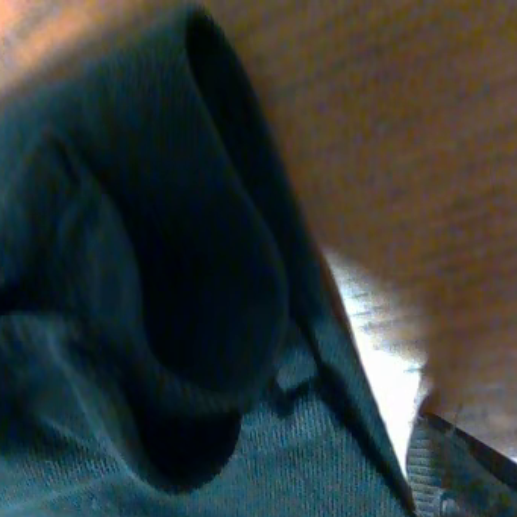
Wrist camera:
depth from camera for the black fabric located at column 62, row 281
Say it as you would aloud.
Four inches.
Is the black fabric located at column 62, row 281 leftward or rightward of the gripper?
Left.
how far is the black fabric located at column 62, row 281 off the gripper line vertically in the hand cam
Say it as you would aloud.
Up by one inch.
